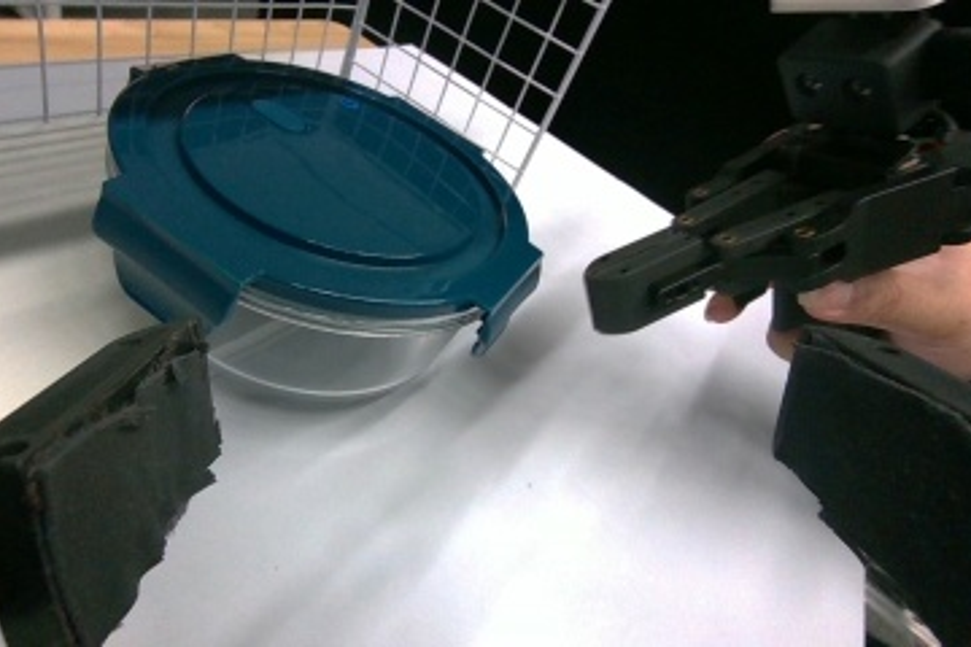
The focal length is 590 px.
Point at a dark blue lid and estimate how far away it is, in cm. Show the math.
Pixel: (295, 192)
Edge pixels: (117, 176), (526, 233)
Apparent size = √((526 − 117)² + (233 − 176)²) = 413 px
Physical size ≈ 13.7 cm
Depth = focal length × physical size / apparent size = 590 × 13.7 / 413 = 19.6 cm
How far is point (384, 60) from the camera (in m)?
0.512
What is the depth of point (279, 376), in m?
0.195
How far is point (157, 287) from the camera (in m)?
0.170
